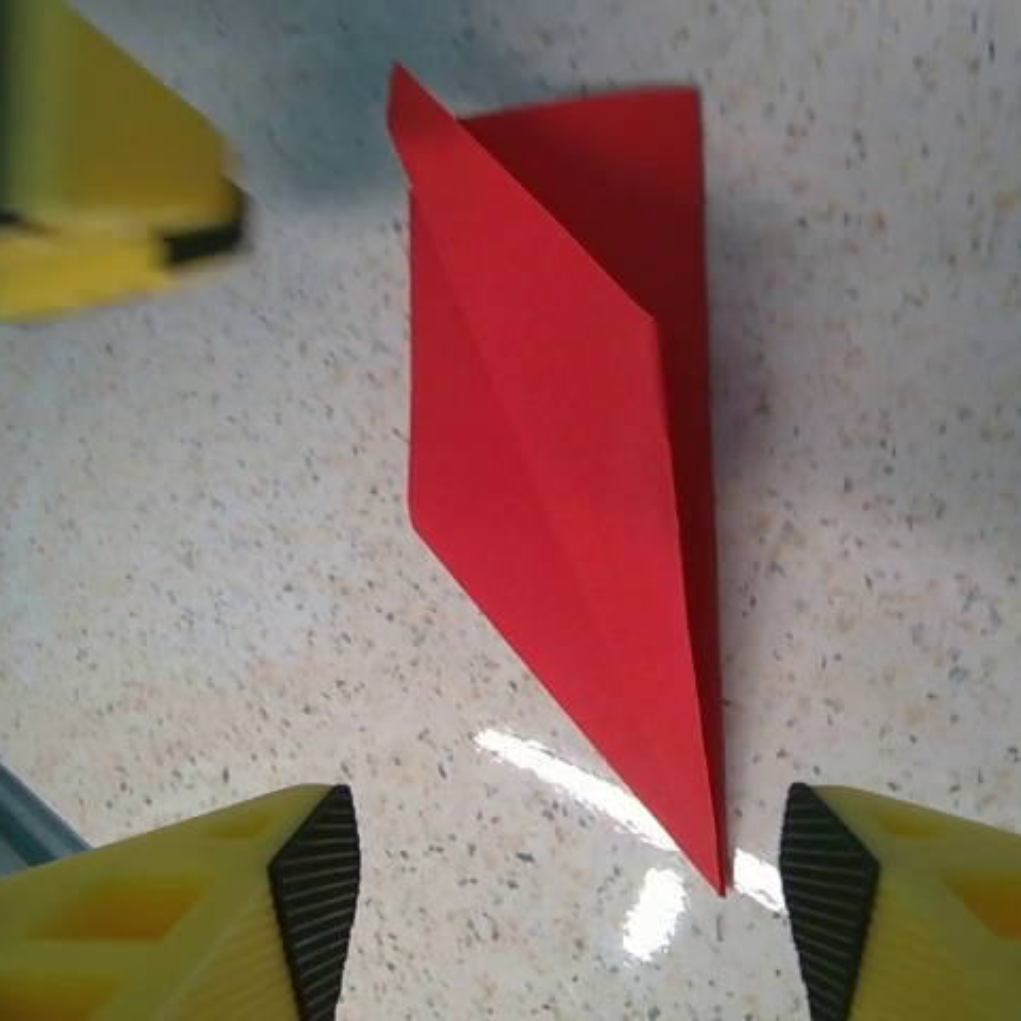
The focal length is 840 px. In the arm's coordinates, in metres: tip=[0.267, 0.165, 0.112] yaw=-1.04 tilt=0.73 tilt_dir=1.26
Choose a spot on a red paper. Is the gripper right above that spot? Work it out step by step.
Red paper: at (562, 498)
Where the gripper would land: (814, 701)
Offset right in the picture: about -0.052 m
Offset up in the picture: about 0.046 m
Picture right, in the arm's axes = (cos(yaw), sin(yaw)) = (cos(-1.04), sin(-1.04)) = (0.506, -0.862)
Picture up, in the arm's axes = (-sin(yaw), cos(yaw)) = (0.862, 0.506)
Move = offset right * picture right + offset up * picture up = -0.052 * (0.506, -0.862) + 0.046 * (0.862, 0.506) = (0.013, 0.068) m
Target = tip + move = (0.267, 0.165) + (0.013, 0.068) = (0.280, 0.233) m
Distance to move = sqrt(0.013^2 + 0.068^2) = 0.069 m
Lined up (within 0.02 m)? 0.069 >= 0.02, so no
